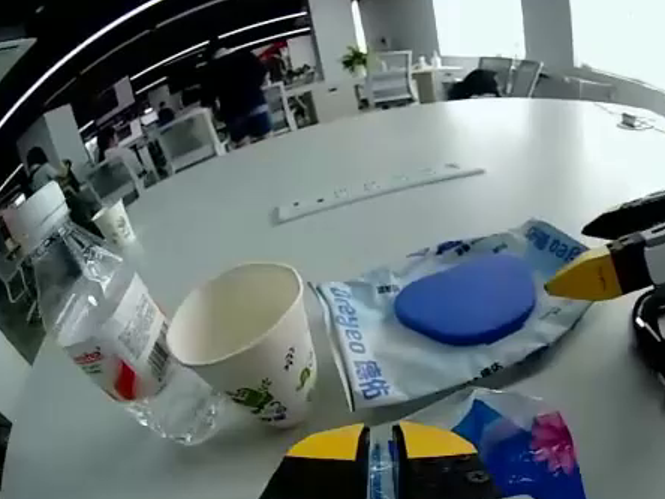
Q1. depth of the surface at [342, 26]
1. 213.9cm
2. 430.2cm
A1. 2.

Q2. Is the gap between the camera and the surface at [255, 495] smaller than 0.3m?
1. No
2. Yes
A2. 2.

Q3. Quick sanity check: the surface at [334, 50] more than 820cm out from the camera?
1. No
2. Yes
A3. 1.

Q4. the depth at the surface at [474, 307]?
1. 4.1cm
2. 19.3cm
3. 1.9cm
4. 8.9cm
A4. 2.

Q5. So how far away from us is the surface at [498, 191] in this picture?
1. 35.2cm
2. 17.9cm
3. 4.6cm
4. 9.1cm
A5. 1.

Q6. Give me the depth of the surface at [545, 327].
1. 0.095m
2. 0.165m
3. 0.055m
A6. 2.

